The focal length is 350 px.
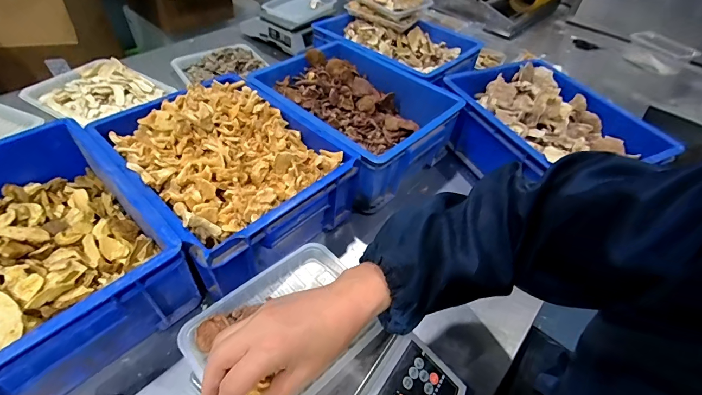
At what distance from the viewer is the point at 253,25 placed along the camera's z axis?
102.8 centimetres

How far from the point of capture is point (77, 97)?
74.1 cm

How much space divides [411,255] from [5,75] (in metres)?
2.063

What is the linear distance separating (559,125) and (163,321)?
2.436 feet

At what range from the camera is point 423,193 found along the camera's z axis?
658mm

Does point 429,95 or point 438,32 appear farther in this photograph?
point 438,32

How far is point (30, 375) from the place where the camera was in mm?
327

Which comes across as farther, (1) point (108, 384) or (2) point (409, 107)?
(2) point (409, 107)

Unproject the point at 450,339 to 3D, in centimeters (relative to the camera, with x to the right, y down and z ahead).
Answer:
(13.0, 18.7, 46.5)

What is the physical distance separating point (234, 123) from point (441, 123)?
13.44 inches

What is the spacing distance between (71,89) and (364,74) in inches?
24.98

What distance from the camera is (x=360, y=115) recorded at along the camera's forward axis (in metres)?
0.719

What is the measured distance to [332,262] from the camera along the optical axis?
0.425 m

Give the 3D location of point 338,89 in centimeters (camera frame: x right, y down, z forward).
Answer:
(-2.7, -22.5, 74.0)

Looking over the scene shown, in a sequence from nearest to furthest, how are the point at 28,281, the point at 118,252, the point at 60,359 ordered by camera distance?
the point at 60,359 < the point at 28,281 < the point at 118,252

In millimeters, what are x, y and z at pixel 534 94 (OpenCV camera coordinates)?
(363, -203, 702)

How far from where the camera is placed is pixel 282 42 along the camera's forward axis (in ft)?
3.220

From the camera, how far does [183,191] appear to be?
18.05 inches

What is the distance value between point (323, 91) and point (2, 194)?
538 millimetres

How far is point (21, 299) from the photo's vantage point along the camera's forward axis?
382mm

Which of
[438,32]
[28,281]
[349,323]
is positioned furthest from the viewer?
[438,32]

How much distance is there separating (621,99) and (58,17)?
2.606 meters

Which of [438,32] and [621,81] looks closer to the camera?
[438,32]
